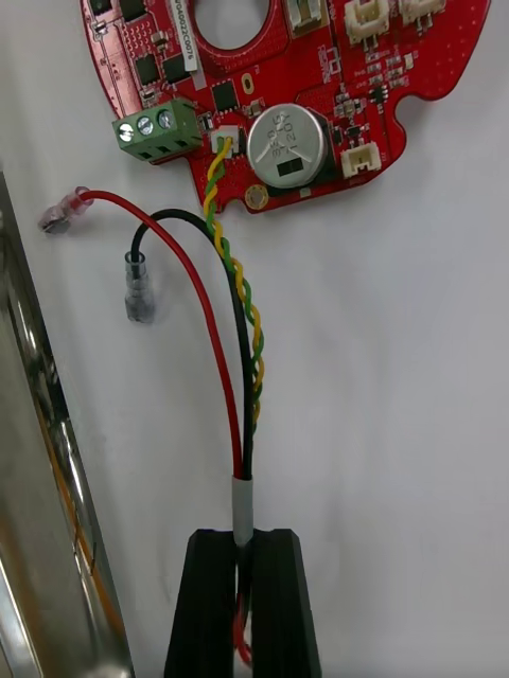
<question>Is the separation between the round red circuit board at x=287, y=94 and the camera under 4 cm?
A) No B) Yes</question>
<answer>A</answer>
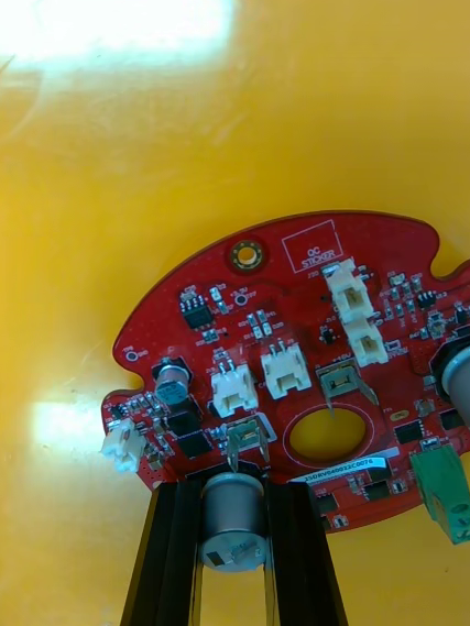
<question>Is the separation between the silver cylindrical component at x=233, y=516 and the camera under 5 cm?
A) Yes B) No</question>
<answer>B</answer>
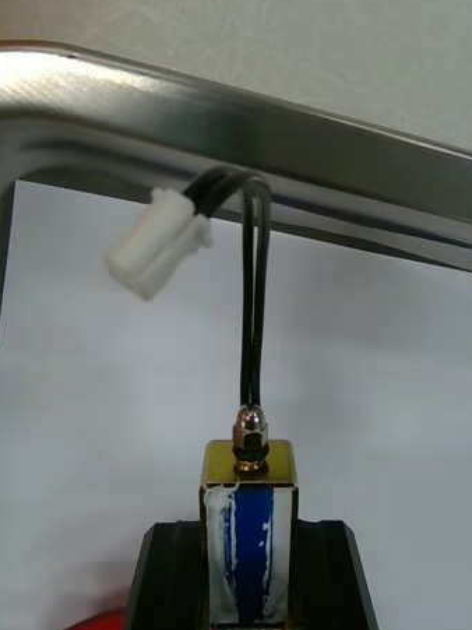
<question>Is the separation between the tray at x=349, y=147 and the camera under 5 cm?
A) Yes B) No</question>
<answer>B</answer>
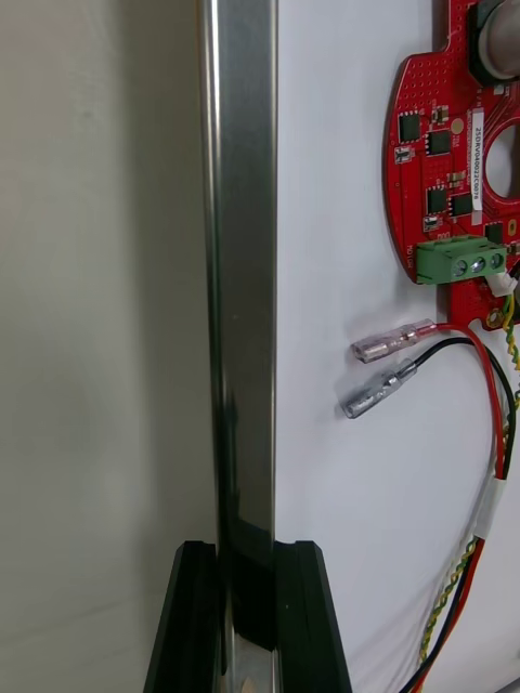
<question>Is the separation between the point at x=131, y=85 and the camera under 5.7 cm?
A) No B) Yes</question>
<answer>A</answer>
